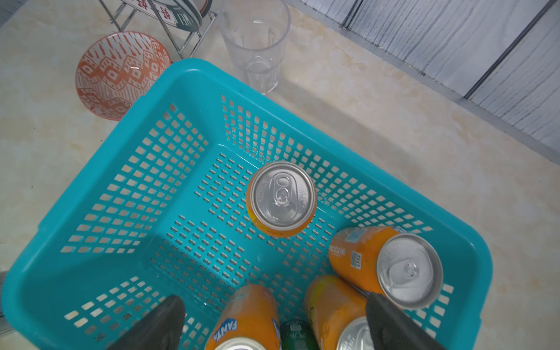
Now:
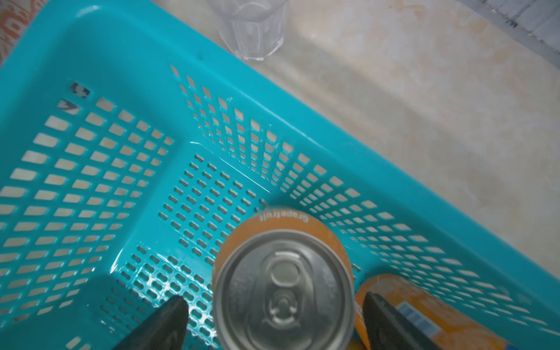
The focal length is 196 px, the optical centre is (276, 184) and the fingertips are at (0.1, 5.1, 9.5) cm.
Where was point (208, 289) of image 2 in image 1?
[227, 243]
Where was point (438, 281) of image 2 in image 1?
[377, 220]
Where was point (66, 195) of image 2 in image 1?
[152, 168]
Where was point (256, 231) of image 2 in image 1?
[269, 166]
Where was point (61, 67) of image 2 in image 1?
[170, 96]
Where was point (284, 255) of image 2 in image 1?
[282, 174]
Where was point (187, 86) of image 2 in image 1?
[228, 105]
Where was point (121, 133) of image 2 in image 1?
[184, 134]
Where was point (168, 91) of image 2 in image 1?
[213, 109]
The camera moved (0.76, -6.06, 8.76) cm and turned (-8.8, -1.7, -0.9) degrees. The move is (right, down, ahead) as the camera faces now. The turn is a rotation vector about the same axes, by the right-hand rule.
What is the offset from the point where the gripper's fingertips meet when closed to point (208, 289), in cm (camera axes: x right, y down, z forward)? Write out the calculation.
In image 1: (227, 243)
Lens distortion: small
Corrected for the turn = (227, 243) rotated by (8.8, 1.7, 0.9) degrees = (234, 210)
Parallax in y = 210 - 289 = -79 px
Pixels from centre = 210 - 184 = 26 px
Depth = (focal length × move down - pixels from centre × move ahead) / parallax = (196 × (-6.06) - 26 × 8.76) / (-79) = (-1187.76 - 227.76) / (-79) = -1415.52 / (-79) = 17.9 cm
Right of the camera ≈ -6.2 cm
Down from the camera ≈ 8.9 cm
Offset = (right, down, depth) - fingertips = (-6.2, 8.9, 17.9) - (0.1, 5.1, 9.5) = (-6.3, 3.8, 8.4) cm
Is that point where the fingertips would close? no
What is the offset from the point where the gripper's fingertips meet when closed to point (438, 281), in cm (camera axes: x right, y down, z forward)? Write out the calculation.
In image 1: (377, 220)
Lens distortion: small
Corrected for the turn = (377, 220) rotated by (8.8, 1.7, 0.9) degrees = (382, 191)
Parallax in y = 191 - 281 = -90 px
Pixels from centre = 191 - 184 = 7 px
Depth = (focal length × move down - pixels from centre × move ahead) / parallax = (196 × (-6.06) - 7 × 8.76) / (-90) = (-1187.76 - 61.32) / (-90) = -1249.08 / (-90) = 13.9 cm
Right of the camera ≈ 11.5 cm
Down from the camera ≈ 6.4 cm
Offset = (right, down, depth) - fingertips = (11.5, 6.4, 13.9) - (0.1, 5.1, 9.5) = (11.4, 1.3, 4.4) cm
Is that point where the fingertips would close? no
